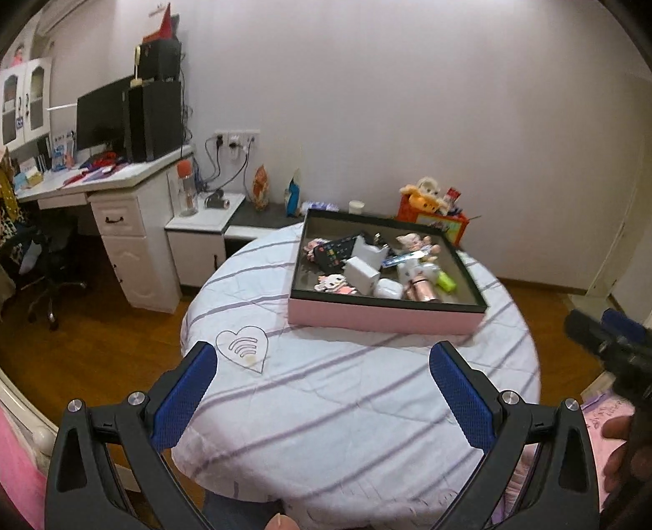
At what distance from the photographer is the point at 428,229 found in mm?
500

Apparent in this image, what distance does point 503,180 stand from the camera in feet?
4.030

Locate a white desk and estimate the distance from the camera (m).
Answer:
(118, 178), 0.699 m

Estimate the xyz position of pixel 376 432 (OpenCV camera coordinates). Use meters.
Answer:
(0.053, 0.172, 0.220)

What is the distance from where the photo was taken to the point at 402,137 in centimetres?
114.3

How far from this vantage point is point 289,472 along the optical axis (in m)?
0.179

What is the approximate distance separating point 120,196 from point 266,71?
853mm

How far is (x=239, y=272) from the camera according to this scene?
392 mm

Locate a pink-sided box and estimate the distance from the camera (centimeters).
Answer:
[380, 319], 32.2 centimeters

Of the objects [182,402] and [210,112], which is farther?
[210,112]

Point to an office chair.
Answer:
(48, 261)

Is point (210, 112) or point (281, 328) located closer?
point (281, 328)

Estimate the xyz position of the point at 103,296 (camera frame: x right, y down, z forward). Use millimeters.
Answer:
(-1340, 186, 1106)

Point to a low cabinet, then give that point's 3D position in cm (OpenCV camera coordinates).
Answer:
[201, 228], at (-53.7, -16.2, 101.5)

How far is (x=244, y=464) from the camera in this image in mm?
183

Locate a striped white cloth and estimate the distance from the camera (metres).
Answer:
[327,411], 0.236 metres

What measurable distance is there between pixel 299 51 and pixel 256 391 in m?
1.294

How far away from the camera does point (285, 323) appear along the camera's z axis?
1.075 ft

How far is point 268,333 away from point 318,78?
116.8cm

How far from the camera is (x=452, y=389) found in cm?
8.4

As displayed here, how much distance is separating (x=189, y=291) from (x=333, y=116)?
45.93 inches

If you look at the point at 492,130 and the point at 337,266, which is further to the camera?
the point at 492,130
